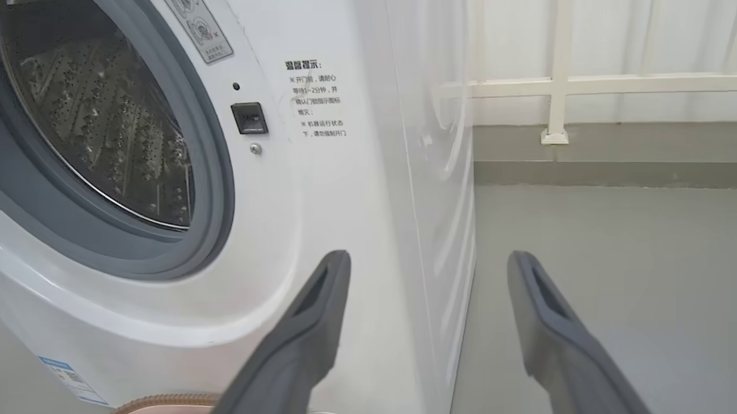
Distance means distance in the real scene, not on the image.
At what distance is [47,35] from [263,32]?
43.3cm

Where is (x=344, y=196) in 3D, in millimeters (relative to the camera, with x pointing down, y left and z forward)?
(-7, 14, 262)

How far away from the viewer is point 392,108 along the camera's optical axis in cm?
25.3

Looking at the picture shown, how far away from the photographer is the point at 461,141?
20.55 inches

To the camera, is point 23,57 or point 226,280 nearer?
point 226,280

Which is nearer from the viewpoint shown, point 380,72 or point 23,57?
point 380,72

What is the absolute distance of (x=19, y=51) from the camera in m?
0.44

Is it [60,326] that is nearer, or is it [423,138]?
[423,138]

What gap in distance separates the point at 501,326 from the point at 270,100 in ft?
1.71

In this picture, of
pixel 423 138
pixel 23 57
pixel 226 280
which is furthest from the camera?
pixel 23 57

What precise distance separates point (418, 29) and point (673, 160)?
0.82m

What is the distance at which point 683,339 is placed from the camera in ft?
1.74

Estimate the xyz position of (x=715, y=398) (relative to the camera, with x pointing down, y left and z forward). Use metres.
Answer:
(0.249, -0.446, 0.450)

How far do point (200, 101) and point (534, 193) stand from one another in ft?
2.66

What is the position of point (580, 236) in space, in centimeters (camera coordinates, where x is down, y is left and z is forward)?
(6.2, -42.8, 75.2)

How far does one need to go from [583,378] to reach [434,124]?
1.045 ft

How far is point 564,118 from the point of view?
100.7 cm

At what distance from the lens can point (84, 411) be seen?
0.66 m

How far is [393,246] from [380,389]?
0.568 ft

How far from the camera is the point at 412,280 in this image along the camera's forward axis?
312mm

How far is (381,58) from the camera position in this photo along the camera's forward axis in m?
0.23

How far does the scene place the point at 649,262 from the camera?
66.8cm

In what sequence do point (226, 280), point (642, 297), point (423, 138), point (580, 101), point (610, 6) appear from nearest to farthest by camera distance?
point (423, 138) → point (226, 280) → point (642, 297) → point (610, 6) → point (580, 101)
